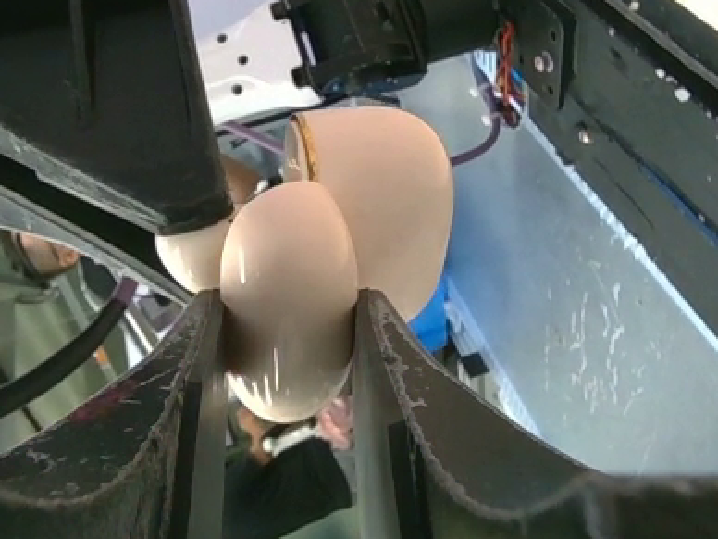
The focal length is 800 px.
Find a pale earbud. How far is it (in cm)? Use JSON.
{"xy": [287, 262], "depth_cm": 12.5}
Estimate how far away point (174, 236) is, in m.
0.14
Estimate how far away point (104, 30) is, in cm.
18.2
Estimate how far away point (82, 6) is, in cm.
17.7
